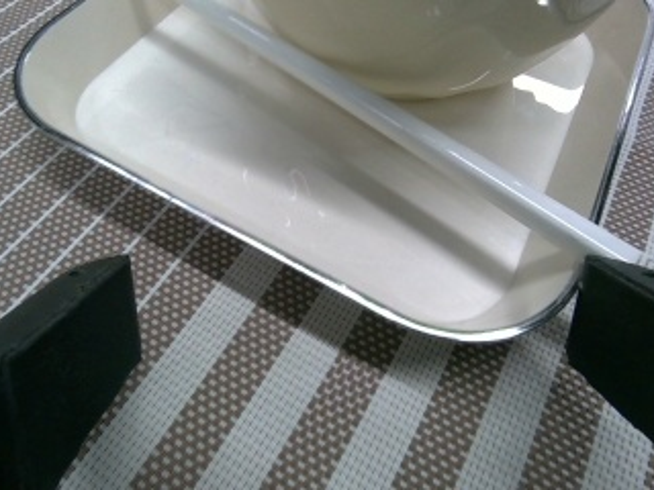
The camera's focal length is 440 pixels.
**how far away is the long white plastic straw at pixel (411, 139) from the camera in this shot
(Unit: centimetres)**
about 9.6 centimetres

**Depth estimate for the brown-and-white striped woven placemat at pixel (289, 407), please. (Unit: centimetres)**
about 9.5 centimetres

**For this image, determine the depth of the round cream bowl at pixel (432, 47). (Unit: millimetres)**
about 96 millimetres

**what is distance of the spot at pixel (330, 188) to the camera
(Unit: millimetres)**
about 121 millimetres

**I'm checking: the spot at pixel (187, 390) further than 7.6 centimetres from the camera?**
yes

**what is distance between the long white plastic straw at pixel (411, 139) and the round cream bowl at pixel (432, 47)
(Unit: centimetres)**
about 2.1 centimetres

